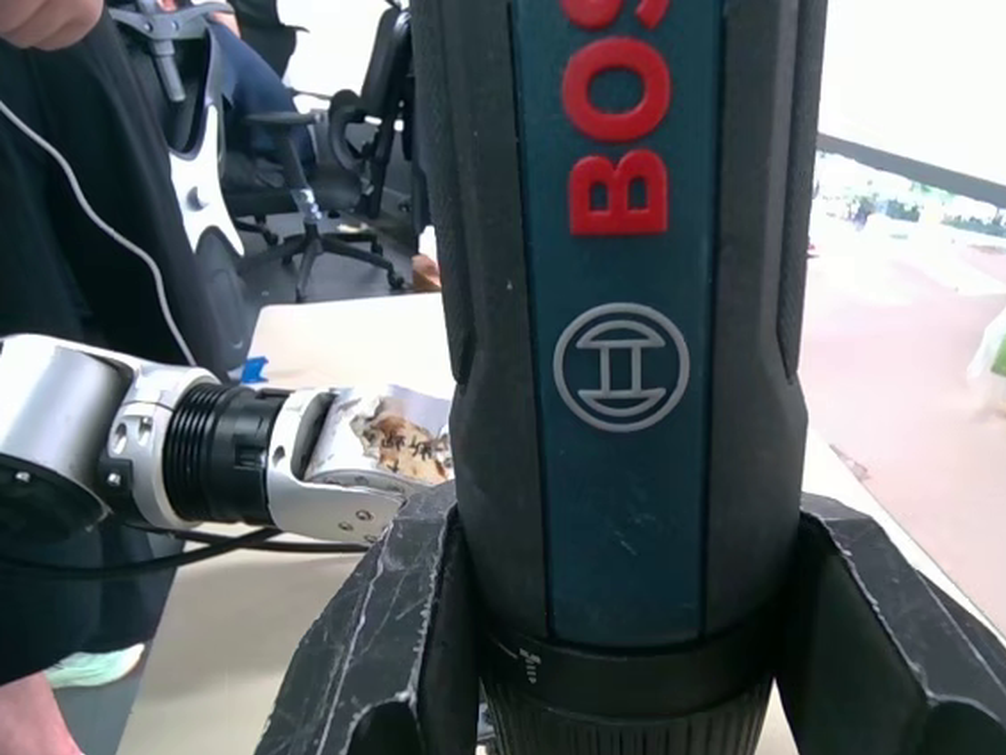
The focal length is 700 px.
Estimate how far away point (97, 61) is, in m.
0.721
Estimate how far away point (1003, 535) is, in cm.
37.7
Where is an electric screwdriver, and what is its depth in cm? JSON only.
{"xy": [618, 146], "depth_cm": 5.7}
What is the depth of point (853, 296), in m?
0.699
